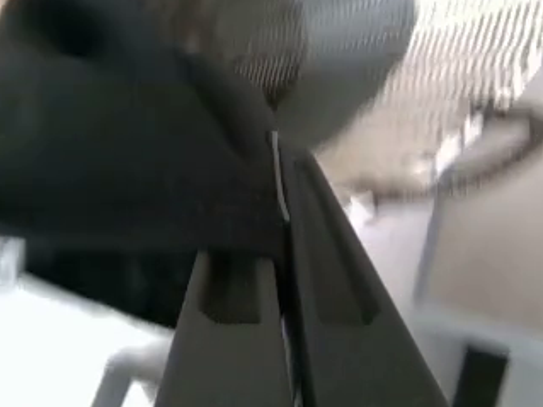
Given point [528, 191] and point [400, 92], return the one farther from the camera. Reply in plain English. Between point [528, 191] and point [400, 92], the more distant from the lens is point [528, 191].
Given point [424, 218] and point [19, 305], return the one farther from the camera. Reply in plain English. Between point [424, 218] and point [19, 305], the more distant from the lens is point [424, 218].
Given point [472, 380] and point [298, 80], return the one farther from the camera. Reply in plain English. Between point [472, 380] and point [298, 80], the more distant from the lens is point [472, 380].
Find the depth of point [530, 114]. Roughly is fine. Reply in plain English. Relative to the camera, point [530, 114] sits at a depth of 37 cm.
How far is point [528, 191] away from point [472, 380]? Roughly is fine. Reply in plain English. The direct distance between point [528, 191] and point [472, 380] works out to 43 cm.
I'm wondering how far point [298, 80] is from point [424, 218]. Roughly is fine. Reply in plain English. The Euclidean distance from point [424, 218] to point [298, 80] measures 54 cm.
